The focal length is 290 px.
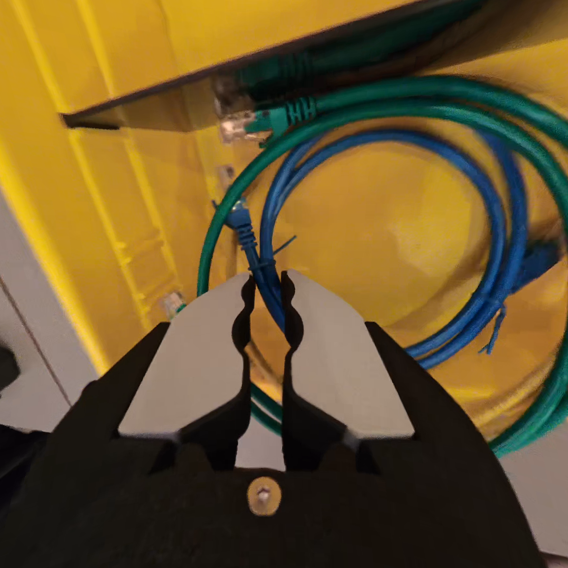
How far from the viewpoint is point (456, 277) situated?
0.526ft

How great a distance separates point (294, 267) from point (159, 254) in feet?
0.261

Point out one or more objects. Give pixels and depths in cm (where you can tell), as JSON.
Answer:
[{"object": "coiled blue ethernet cord", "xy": [371, 137]}, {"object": "black divider", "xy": [155, 116]}, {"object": "yellow bin", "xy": [111, 64], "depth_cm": 11.3}]

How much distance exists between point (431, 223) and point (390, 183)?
30mm

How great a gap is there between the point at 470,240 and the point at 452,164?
0.042 meters

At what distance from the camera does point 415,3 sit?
6.7 centimetres

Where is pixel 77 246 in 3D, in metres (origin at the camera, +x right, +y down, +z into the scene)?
(-0.072, -0.013, 0.097)

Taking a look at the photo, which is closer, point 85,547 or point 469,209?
point 85,547

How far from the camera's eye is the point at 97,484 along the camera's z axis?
0.166ft

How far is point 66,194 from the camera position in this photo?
9.5 cm

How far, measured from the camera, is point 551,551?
9.02 inches

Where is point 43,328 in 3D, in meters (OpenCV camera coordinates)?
(-0.234, 0.044, 0.266)

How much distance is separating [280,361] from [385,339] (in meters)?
0.089

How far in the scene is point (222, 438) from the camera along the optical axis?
69 millimetres

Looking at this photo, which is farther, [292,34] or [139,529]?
[292,34]

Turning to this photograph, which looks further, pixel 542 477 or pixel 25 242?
pixel 25 242

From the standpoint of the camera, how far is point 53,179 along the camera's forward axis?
9.1cm

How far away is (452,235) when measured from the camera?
6.07 inches
